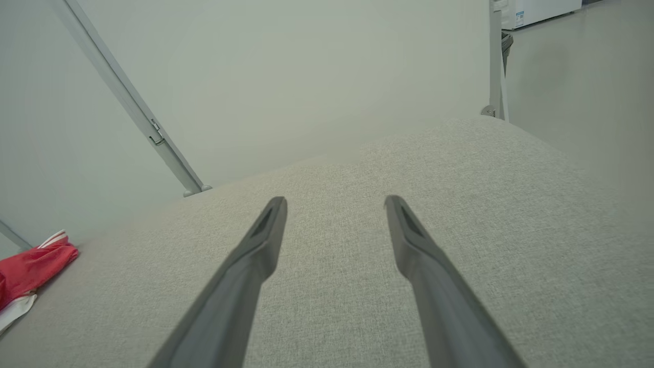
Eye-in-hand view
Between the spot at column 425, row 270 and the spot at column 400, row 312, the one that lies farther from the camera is the spot at column 400, row 312.
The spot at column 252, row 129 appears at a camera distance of 28 inches.
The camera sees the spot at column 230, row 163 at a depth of 31 inches.
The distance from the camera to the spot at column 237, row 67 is 24 inches.
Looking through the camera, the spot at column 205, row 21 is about 22 inches away.
